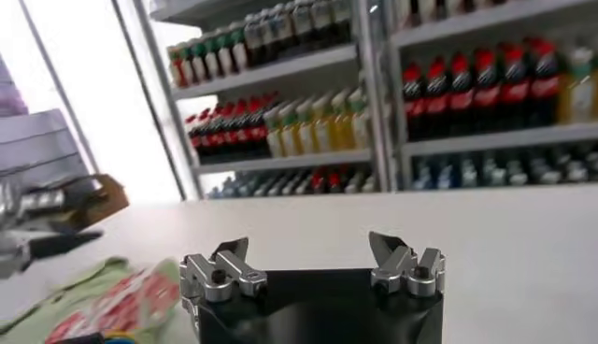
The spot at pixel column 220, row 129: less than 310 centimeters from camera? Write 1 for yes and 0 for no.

1

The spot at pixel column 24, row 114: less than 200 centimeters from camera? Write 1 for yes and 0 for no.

0

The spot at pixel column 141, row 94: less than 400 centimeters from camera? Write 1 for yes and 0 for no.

1

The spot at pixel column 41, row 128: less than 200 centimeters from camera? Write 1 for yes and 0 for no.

0

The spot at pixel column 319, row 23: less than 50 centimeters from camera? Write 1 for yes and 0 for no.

0

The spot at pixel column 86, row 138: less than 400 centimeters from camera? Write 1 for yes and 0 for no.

1

